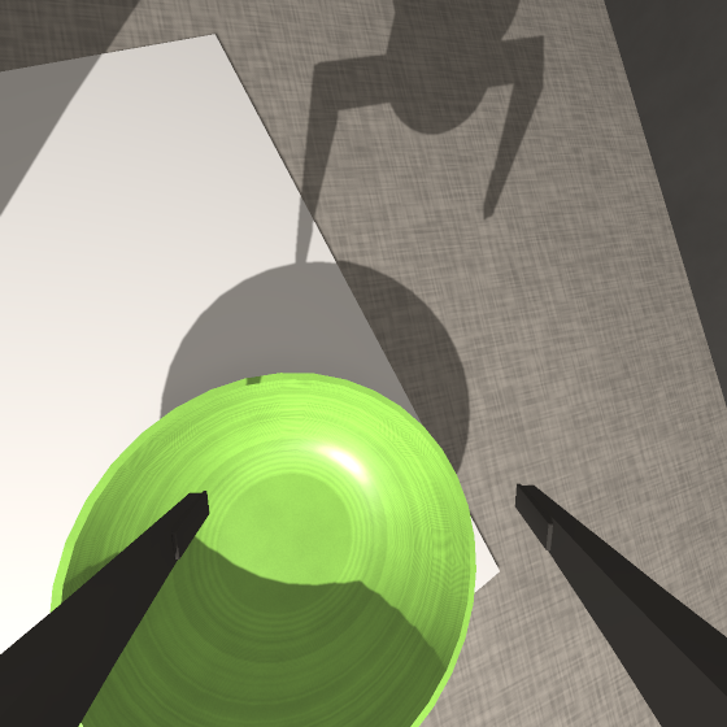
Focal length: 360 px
The arm's lateral step to align the jaws with the surface at [671, 274] is 26.0cm right.
Ignoring sideways offset, the bowl at [286, 561] is ahead of the fingertips along the tool axis by 5.8cm.
The distance from the fingertips to the surface at [391, 718] is 11.6cm.
